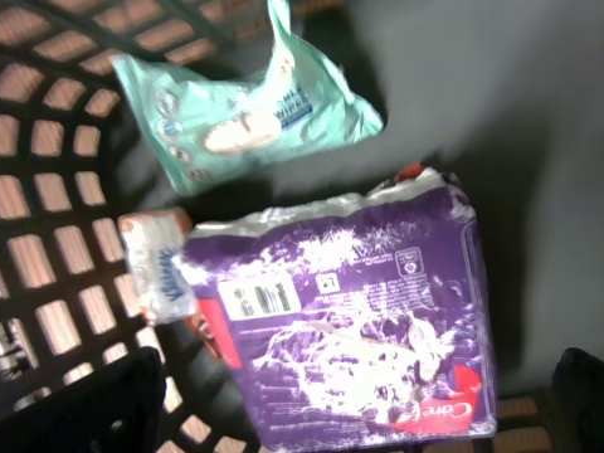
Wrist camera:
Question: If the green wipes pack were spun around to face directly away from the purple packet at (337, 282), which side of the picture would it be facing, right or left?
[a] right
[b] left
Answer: b

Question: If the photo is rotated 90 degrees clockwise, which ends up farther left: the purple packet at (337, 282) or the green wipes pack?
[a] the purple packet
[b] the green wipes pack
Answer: a

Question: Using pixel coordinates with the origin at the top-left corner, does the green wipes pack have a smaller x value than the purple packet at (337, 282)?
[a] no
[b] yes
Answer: b

